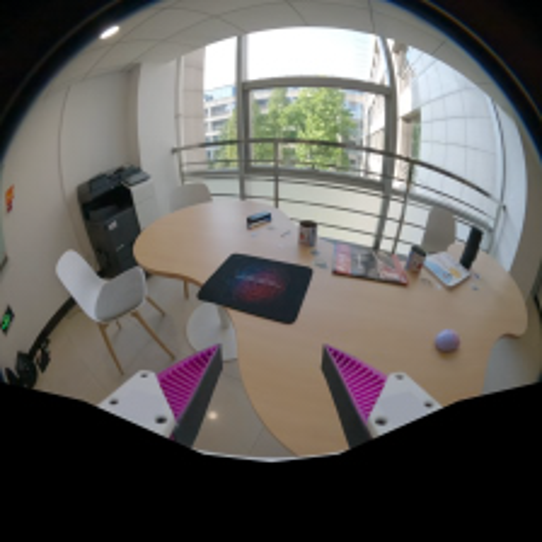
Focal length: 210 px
Q1. Can you tell how far the wooden table near (388, 327) is from the camera (meters)? Roughly is fine. Number only.
A1. 0.5

Q2. In three-dimensional space, how far apart are the wooden table near (388, 327) and the dark mousepad near (257, 286) (meters)? Roughly is fine. Number only.
A2. 0.4

Q3. The dark mousepad near (257, 286) and the point at (175, 141): which one is nearer to the camera?
A3. dark mousepad near (257, 286)

